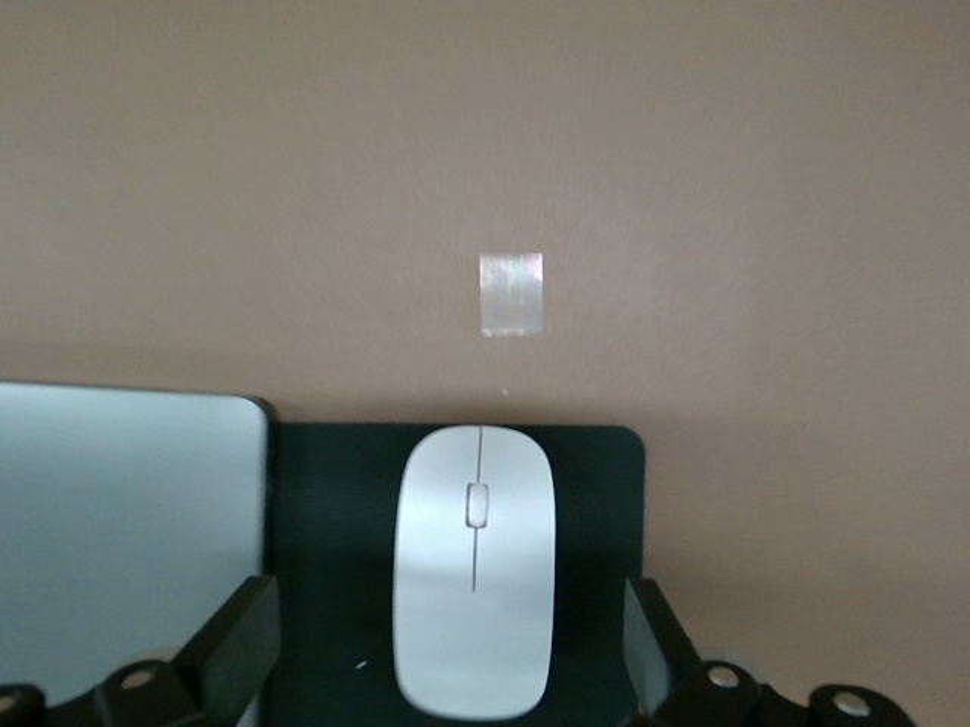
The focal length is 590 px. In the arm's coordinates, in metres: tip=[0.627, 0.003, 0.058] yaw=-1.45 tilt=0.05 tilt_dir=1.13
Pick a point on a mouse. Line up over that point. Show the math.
Mouse: at (476, 500)
Going straight down, the gripper lands at: (465, 541)
Gap right in the picture ≈ 0.004 m
Gap up in the picture ≈ 0.014 m
Picture right, in the arm's axes = (cos(yaw), sin(yaw)) = (cos(-1.45), sin(-1.45)) = (0.121, -0.993)
Picture up, in the arm's axes = (-sin(yaw), cos(yaw)) = (0.993, 0.121)
Move = gap right · picture right + gap up · picture up = 0.004 · (0.121, -0.993) + 0.014 · (0.993, 0.121) = (0.014, -0.002) m
New position = tip + move = (0.627, 0.003) + (0.014, -0.002) = (0.641, 0.001) m
Length of the move = √(0.014² + (-0.002)²) = 0.014 m
Lined up already (within 0.02 m)? 0.014 < 0.02, so yes
